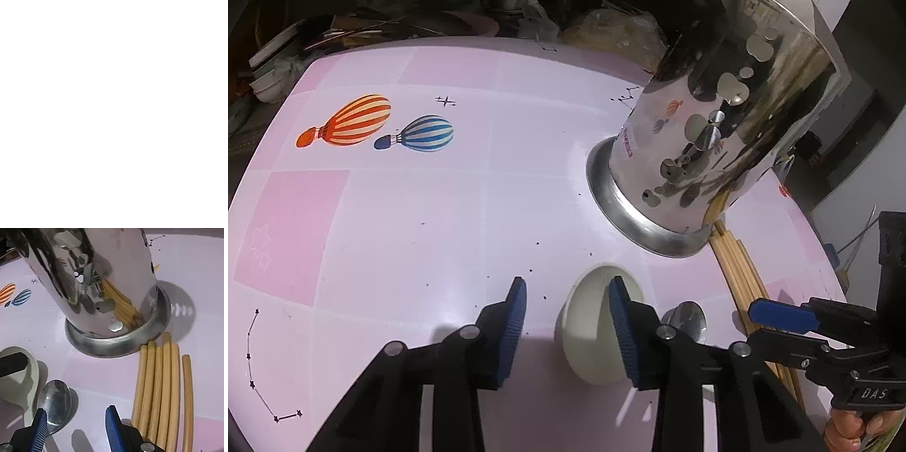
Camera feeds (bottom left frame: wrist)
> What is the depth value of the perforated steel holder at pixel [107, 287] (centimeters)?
13.1 cm
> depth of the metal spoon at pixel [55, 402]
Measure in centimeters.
14.9 cm
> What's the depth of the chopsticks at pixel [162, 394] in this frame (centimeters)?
13.9 cm
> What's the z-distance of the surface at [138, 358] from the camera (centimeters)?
17.1 cm
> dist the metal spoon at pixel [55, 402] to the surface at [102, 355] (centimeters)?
6.3 cm
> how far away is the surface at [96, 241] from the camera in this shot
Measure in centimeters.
10.4 cm
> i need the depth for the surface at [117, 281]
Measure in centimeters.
13.1 cm
